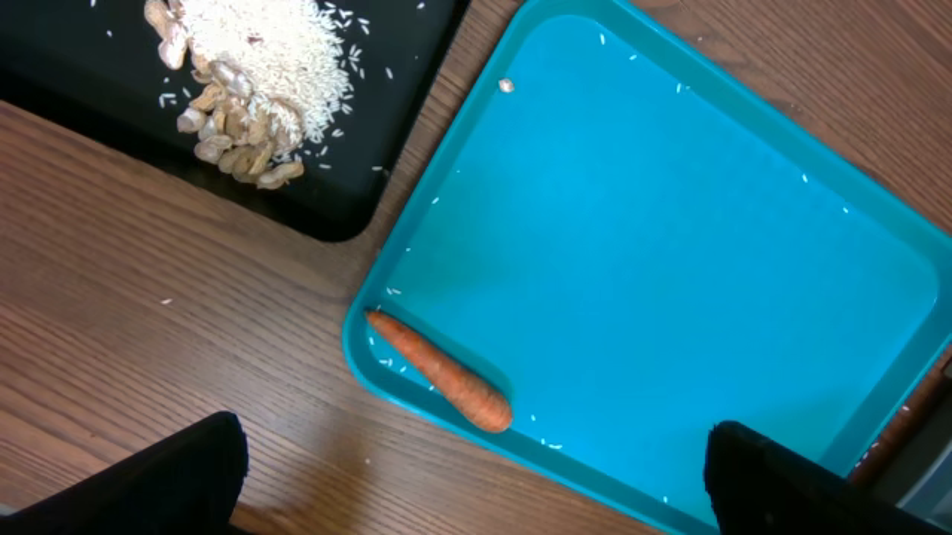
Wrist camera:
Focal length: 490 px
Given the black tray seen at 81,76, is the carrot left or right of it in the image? Right.
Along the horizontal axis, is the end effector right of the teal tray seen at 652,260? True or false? False.
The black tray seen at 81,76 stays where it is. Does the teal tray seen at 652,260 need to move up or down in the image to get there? Up.
